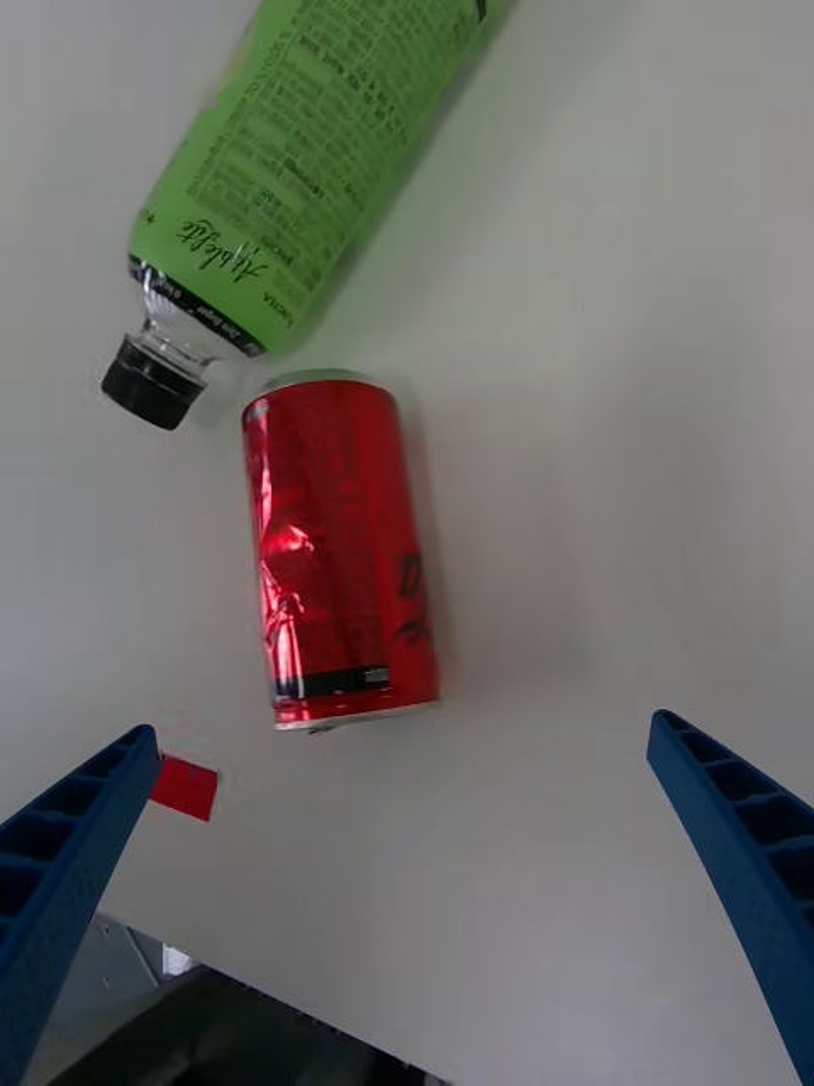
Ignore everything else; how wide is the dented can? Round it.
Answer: Best guess: 2 inches.
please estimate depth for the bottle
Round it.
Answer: 8 inches from the camera.
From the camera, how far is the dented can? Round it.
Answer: About 7 inches.
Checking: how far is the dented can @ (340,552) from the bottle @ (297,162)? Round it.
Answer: About 5 inches.
